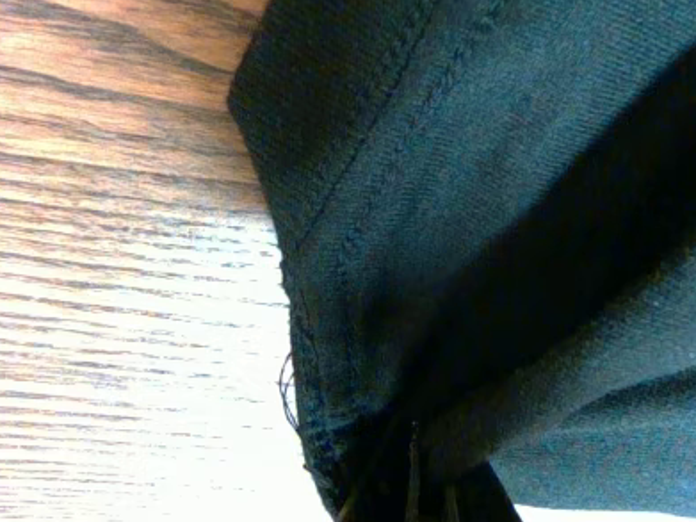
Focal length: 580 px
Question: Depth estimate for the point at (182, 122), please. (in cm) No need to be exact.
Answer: 9 centimetres

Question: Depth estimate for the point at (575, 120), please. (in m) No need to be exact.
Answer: 0.09 metres

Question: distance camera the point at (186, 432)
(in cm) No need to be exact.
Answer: 12 centimetres

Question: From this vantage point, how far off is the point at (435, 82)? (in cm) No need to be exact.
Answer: 8 centimetres

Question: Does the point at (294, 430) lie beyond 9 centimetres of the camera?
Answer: yes

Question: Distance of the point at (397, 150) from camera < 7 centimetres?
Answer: no

